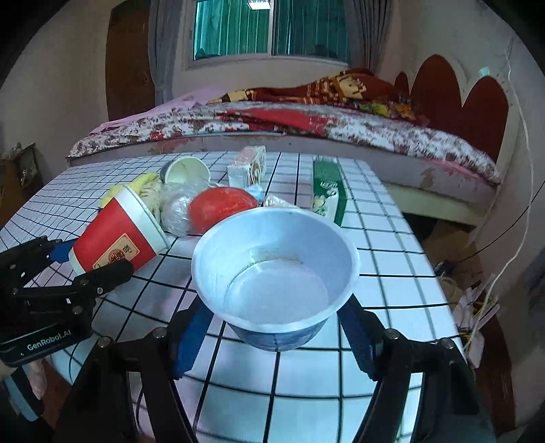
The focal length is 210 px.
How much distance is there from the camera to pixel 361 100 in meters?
1.01

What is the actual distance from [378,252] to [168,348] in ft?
0.71

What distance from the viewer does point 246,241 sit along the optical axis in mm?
128

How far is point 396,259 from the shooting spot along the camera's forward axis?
20.4 centimetres

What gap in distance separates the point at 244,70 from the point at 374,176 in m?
1.84

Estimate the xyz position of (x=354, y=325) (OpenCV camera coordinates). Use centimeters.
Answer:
(3.7, 4.2, 8.6)

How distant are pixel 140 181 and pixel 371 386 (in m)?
0.34

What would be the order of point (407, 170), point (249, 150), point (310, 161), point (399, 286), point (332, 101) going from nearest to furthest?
point (399, 286)
point (249, 150)
point (310, 161)
point (407, 170)
point (332, 101)

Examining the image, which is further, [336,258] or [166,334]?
[336,258]

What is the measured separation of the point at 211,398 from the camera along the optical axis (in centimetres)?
10.2

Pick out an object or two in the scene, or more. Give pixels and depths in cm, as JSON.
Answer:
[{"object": "blue bowl", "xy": [276, 269], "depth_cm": 13.3}]

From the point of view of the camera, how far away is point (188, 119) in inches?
20.36

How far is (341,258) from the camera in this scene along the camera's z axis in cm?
10.6

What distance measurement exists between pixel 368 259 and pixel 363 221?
0.07 metres

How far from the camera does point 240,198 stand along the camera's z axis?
8.01 inches

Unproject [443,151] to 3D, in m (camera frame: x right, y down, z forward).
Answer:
(0.553, -0.273, 0.477)

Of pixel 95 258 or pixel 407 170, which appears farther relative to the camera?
pixel 407 170

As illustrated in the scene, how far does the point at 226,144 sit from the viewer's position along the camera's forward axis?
1.742ft
